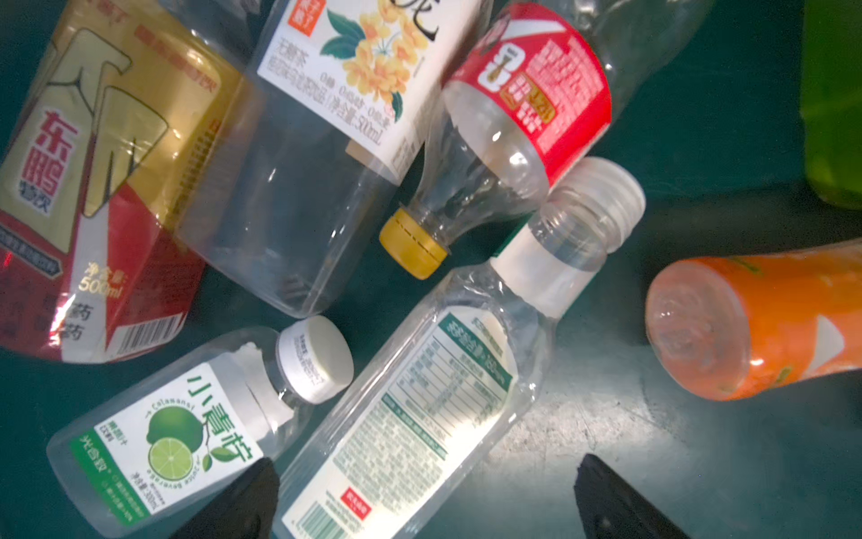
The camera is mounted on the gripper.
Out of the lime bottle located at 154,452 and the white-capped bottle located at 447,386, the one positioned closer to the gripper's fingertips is the white-capped bottle.
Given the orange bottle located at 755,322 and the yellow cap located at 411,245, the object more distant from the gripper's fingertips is the orange bottle.
